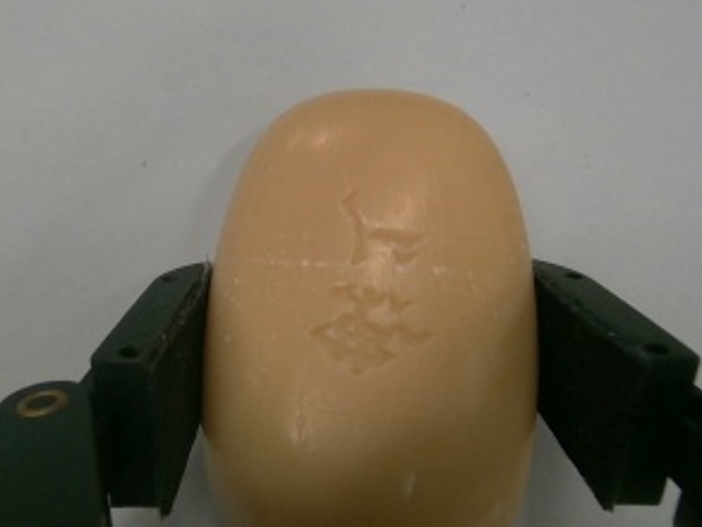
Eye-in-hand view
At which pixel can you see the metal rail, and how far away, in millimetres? Can't see any metal rail.
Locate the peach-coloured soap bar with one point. <372, 329>
